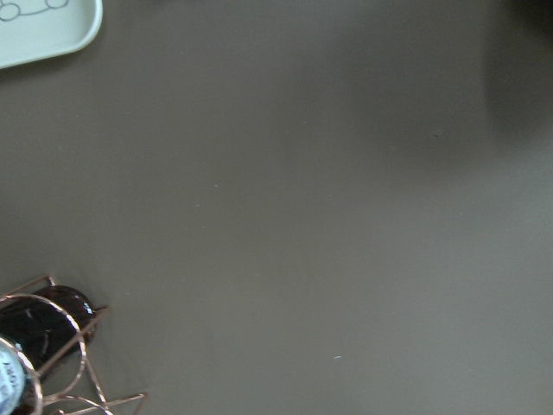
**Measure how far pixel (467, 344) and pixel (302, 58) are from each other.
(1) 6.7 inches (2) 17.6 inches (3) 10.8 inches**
3

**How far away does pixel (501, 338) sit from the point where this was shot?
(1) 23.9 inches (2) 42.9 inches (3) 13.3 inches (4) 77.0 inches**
3

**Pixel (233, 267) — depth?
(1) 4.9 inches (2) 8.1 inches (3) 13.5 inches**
3

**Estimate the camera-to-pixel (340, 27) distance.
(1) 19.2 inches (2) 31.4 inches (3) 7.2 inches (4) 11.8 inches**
4

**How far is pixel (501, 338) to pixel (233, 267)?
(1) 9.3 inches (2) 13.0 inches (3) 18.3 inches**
1

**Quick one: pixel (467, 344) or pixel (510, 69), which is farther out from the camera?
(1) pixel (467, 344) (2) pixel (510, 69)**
1

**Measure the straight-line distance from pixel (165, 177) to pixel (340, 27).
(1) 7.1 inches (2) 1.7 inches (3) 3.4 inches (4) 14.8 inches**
1

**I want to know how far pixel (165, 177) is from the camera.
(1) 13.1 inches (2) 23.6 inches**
1

